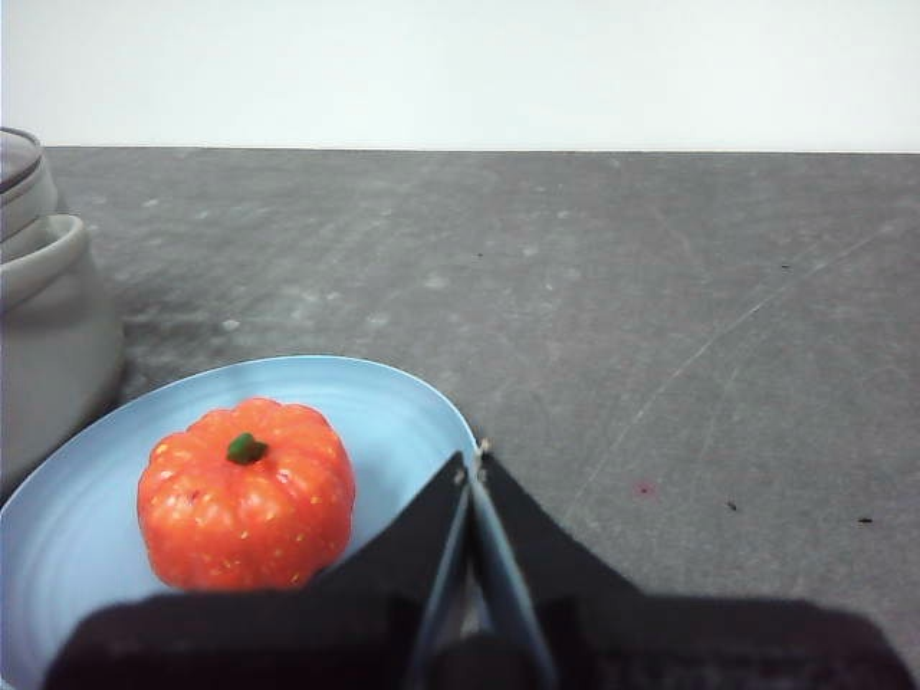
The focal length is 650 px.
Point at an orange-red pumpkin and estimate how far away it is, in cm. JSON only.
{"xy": [246, 496], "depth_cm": 22.8}
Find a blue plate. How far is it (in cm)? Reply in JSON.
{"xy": [404, 417], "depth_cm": 33.3}
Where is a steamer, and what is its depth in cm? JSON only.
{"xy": [43, 331], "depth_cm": 28.6}
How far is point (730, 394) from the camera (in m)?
0.347
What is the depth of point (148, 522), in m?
0.229
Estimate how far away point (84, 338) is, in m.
0.316
